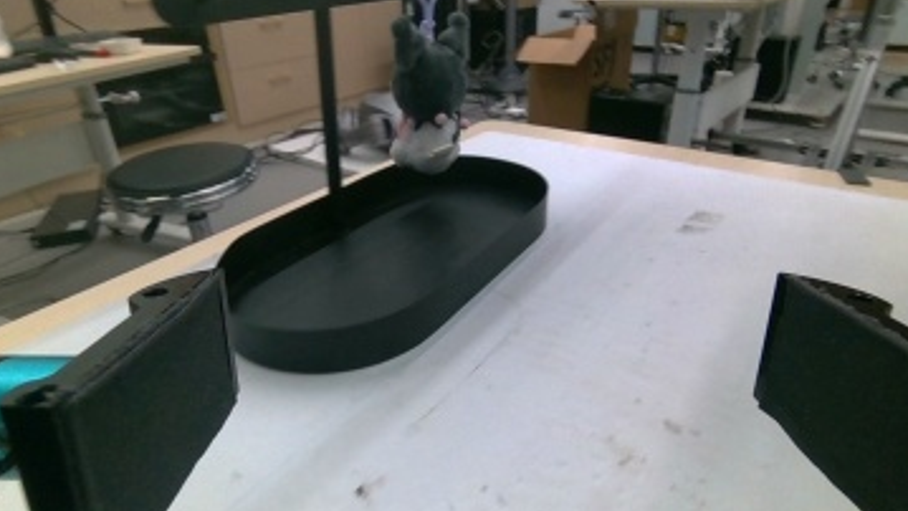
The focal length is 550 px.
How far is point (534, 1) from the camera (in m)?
3.669
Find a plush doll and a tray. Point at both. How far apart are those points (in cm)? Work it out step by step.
Plush doll: at (431, 61), depth ≈ 42.8 cm
Tray: at (355, 271), depth ≈ 39.4 cm
Gap in the image plane ≈ 17.2 cm
Depth gap = 42.8 - 39.4 = 3.4 cm
Total distance = √(gap in the image plane² + depth gap²) = √(17.2² + 3.4²) = 17.5 cm
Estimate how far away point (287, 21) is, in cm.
279.7
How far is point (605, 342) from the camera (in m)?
0.316
